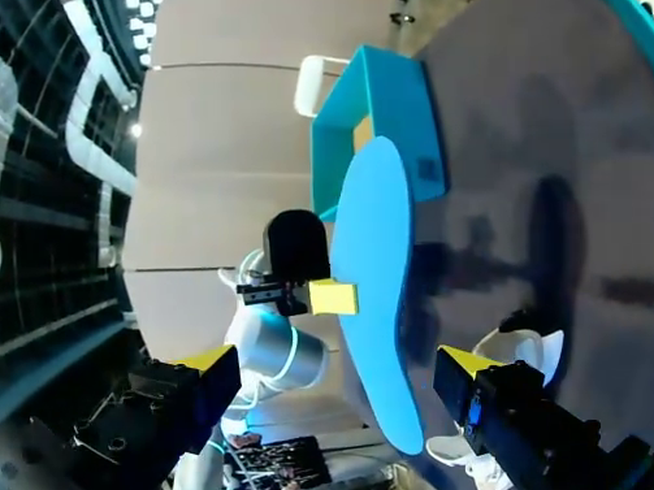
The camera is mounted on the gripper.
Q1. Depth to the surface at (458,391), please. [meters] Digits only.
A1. 0.09

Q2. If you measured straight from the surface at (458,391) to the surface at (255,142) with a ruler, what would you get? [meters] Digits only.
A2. 1.92

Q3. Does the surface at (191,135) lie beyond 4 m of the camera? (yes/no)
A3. no

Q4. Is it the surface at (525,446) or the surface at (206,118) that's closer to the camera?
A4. surface at (525,446)

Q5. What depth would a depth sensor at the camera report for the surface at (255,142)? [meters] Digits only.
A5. 1.76

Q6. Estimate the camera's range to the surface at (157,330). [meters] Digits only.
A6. 1.57

